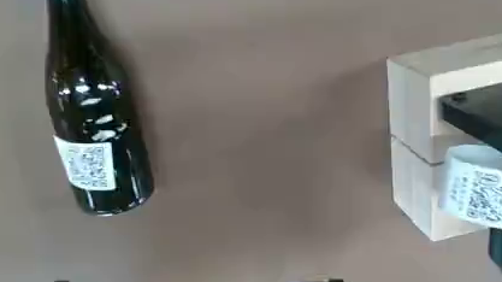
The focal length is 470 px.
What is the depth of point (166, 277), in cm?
61.0
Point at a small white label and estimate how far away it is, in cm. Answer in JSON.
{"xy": [88, 164], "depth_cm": 45.2}
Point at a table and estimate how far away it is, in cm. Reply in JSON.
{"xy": [264, 31], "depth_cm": 51.4}
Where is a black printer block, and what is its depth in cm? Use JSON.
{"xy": [470, 121], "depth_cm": 42.2}
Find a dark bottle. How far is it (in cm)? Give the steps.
Location: (87, 78)
Edge pixels: (45, 67), (113, 50)
Apparent size = √((113 - 45)² + (67 - 50)²) = 70 px
True size ≈ 6.7 cm
Depth = focal length · true size / apparent size = 470 · 6.7 / 70 = 45.0 cm
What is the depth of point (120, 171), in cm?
46.5
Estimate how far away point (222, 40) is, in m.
0.51
